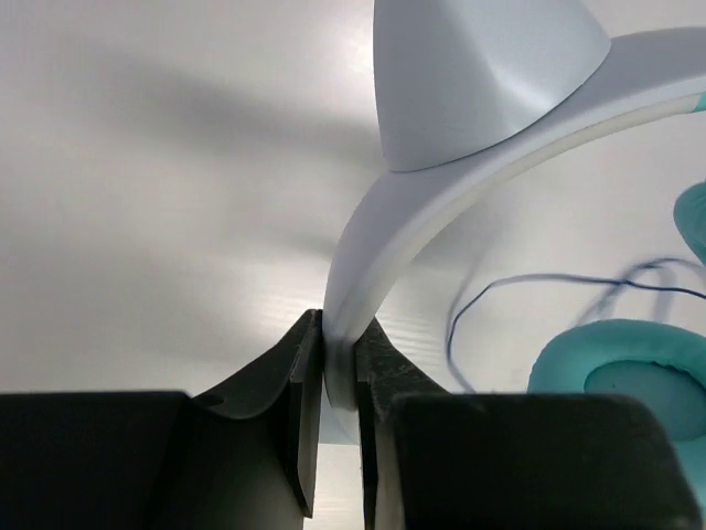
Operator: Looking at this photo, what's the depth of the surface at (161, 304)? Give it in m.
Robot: It's roughly 0.230 m from the lens.
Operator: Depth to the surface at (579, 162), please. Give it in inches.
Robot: Somewhere near 10.5 in.
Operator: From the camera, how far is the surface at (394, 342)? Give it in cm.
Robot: Looks like 27.7 cm.
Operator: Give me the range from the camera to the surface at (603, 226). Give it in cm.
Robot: Depth: 29.0 cm.
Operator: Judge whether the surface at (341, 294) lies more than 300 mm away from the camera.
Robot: no
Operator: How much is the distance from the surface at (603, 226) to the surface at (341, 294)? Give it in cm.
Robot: They're about 25.2 cm apart.
